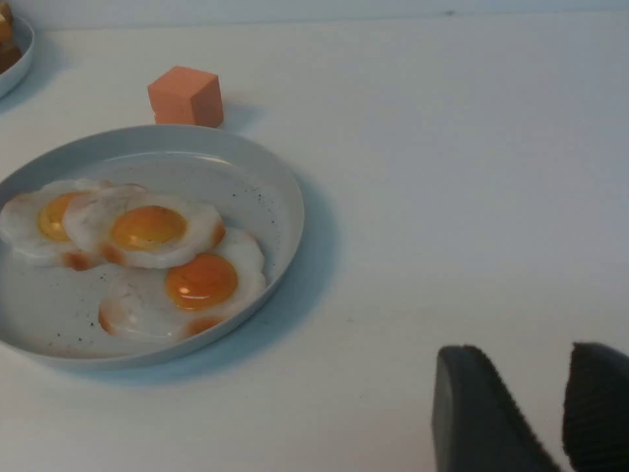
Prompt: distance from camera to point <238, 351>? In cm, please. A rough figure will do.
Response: 31 centimeters

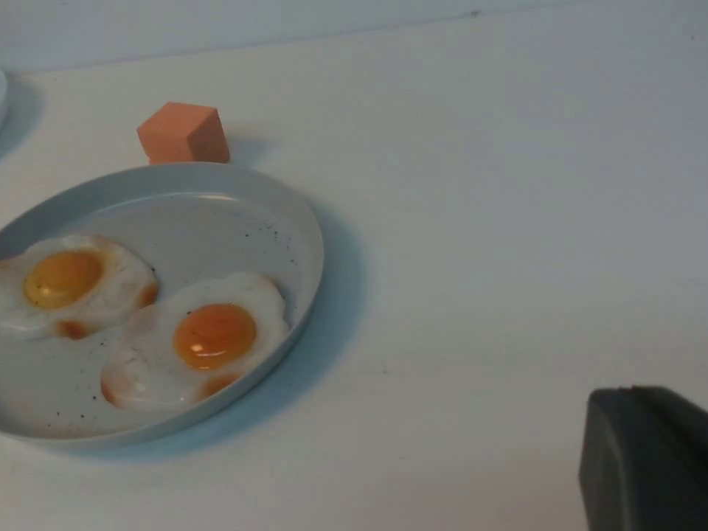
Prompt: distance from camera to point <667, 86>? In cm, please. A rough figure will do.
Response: 47 centimeters

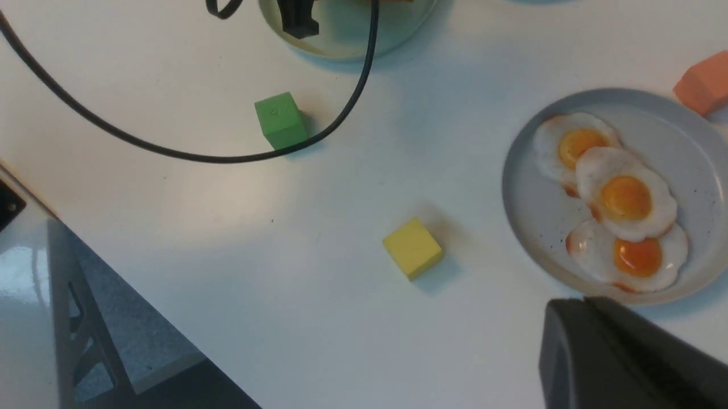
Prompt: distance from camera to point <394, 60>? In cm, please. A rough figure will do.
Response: 53 centimeters

